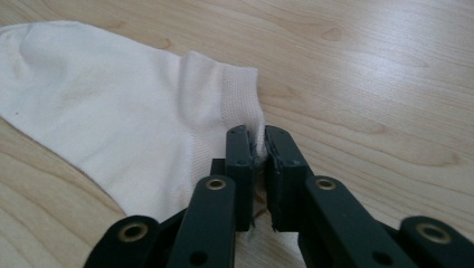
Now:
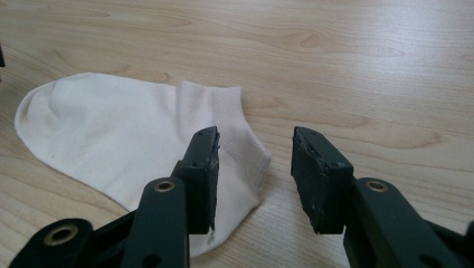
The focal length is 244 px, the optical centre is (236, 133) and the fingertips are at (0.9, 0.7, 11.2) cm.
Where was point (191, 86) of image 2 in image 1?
[200, 59]
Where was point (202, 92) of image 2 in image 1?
[212, 67]
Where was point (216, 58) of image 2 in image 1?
[227, 33]
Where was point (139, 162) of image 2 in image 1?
[127, 137]
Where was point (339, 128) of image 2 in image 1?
[355, 133]
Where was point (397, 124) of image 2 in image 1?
[416, 138]
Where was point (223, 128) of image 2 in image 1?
[232, 114]
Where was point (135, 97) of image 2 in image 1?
[130, 60]
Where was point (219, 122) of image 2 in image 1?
[229, 105]
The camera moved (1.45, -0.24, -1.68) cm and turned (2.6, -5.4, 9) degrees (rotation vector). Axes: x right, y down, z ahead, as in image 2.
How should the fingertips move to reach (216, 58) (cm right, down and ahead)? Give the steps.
In image 1: (227, 33)
Lens distortion: small
Without the rotation = (227, 33) rotated by (-2.6, 5.4, -9) degrees = (235, 47)
Parallax in x = 235 − 216 = 19 px
Pixels from centre = 235 − 236 = -1 px
Depth = (focal length × move right − pixels from centre × move ahead) ÷ parallax = (244 × 1.45 − (-1) × (-1.68)) ÷ 19 = (353.8 − 1.68) ÷ 19 = 352.12 ÷ 19 = 18.5 cm
Right of the camera = (x − centre x) × depth ÷ focal length = (216 − 236) × 18.5 ÷ 244 = -1.5 cm
Down from the camera = (y − centre y) × depth ÷ focal length = (58 − 133) × 18.5 ÷ 244 = -5.7 cm
Offset = (right, down, depth) − fingertips = (-1.5, -5.7, 18.5) − (0.9, 0.7, 11.2) = (-2.4, -6.4, 7.3) cm
Between the fingers? no
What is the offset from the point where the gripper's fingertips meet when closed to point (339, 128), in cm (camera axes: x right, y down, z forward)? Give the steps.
In image 1: (355, 133)
Lens distortion: small
Without the rotation = (355, 133) rotated by (-2.6, 5.4, -9) degrees = (384, 123)
Parallax in x = 384 − 339 = 45 px
Pixels from centre = 384 − 236 = 148 px
Depth = (focal length × move right − pixels from centre × move ahead) ÷ parallax = (244 × 1.45 − 148 × (-1.68)) ÷ 45 = (353.8 − (-248.64)) ÷ 45 = 602.44 ÷ 45 = 13.4 cm
Right of the camera = (x − centre x) × depth ÷ focal length = (339 − 236) × 13.4 ÷ 244 = 5.7 cm
Down from the camera = (y − centre y) × depth ÷ focal length = (128 − 133) × 13.4 ÷ 244 = -0.3 cm
Offset = (right, down, depth) − fingertips = (5.7, -0.3, 13.4) − (0.9, 0.7, 11.2) = (4.8, -1.0, 2.2) cm
Between the fingers? no
